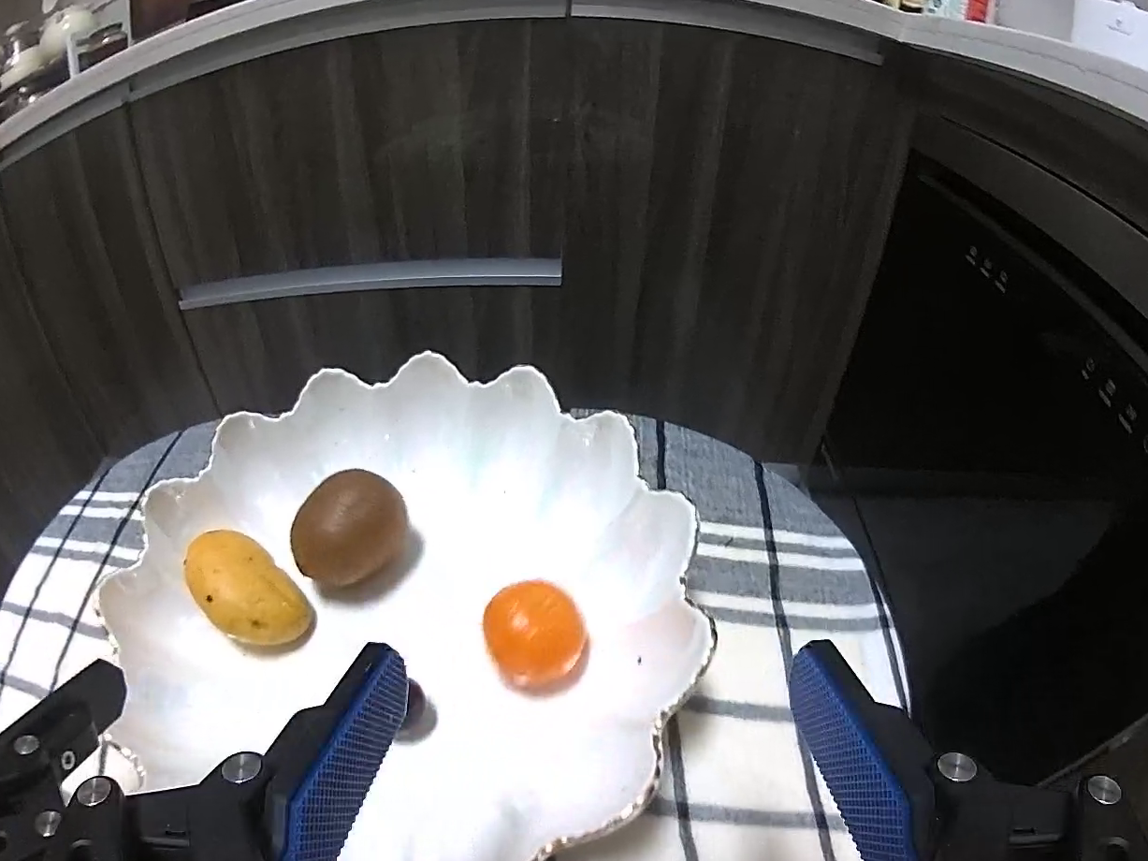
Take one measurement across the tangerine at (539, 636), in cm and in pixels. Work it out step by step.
Real span ~ 4.4 cm
Edges: (488, 654), (584, 621)
Span in the image = sqrt((584 - 488)**2 + (654 - 621)**2) = 102 px
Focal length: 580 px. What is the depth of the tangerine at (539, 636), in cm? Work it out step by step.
Distance = focal length * real span / span in the image = 580 * 4.4 / 102 = 25.0 cm
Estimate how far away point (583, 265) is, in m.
0.686
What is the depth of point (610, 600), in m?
0.268
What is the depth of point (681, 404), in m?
0.853
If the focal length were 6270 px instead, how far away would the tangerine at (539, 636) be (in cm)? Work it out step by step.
Distance = focal length * real span / span in the image = 6270 * 4.4 / 102 = 270.5 cm
